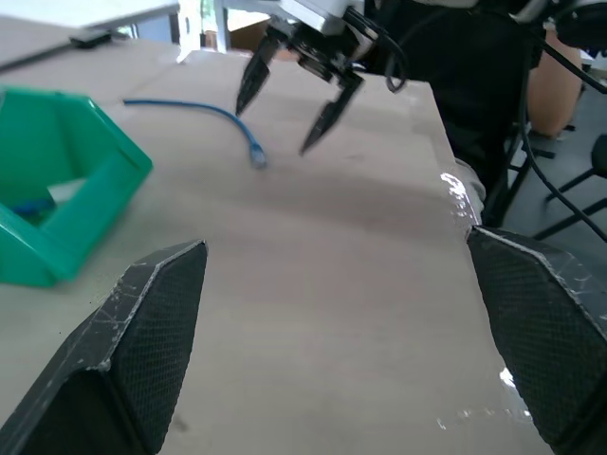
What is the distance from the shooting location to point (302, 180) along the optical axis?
32.7 cm

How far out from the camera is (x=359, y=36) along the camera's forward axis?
26.6 cm

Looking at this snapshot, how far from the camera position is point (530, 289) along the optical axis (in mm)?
73

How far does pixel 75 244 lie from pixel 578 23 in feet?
1.25

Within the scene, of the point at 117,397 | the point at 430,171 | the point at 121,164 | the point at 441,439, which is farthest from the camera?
the point at 430,171

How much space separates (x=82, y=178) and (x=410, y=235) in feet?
0.83

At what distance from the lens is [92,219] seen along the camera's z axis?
9.08 inches

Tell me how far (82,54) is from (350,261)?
558 millimetres

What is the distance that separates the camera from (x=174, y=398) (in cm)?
7.6

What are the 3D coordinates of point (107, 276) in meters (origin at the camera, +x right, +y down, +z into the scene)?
(-0.116, 0.029, 0.221)

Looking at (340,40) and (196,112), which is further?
(196,112)

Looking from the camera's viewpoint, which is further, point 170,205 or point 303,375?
point 170,205

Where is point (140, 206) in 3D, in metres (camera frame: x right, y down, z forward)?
(-0.120, -0.016, 0.277)

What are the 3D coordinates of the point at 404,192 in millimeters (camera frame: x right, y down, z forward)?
(90, -31, 332)

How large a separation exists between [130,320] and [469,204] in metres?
0.32

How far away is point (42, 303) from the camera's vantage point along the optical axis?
202mm

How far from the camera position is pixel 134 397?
0.202ft

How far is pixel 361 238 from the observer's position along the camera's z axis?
0.887ft

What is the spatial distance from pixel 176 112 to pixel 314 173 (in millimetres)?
189

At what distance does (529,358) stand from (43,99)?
317mm

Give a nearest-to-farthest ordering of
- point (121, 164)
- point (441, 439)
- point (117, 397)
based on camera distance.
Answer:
point (117, 397) < point (441, 439) < point (121, 164)

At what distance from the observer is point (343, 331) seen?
0.672 ft

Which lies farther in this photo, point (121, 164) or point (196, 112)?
point (196, 112)
